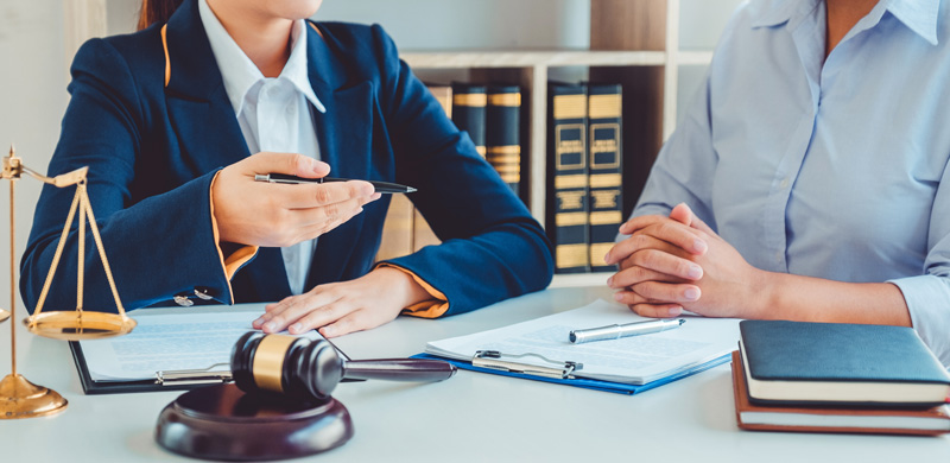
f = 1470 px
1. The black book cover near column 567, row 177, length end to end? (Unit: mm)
~278 mm
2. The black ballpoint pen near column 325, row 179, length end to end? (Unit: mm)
~129 mm
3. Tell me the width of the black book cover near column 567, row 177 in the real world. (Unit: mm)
~56 mm
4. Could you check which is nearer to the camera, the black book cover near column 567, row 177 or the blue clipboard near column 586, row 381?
the blue clipboard
